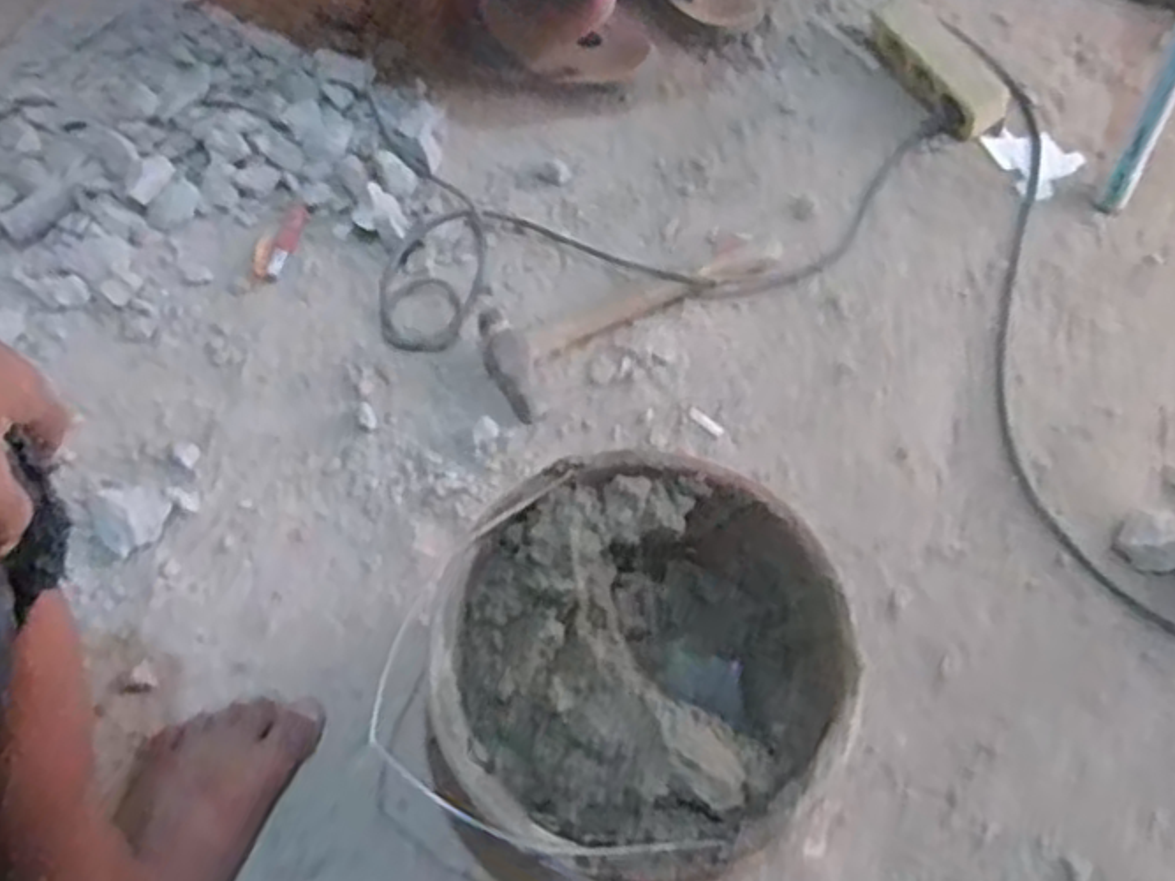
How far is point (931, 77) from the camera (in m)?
1.016
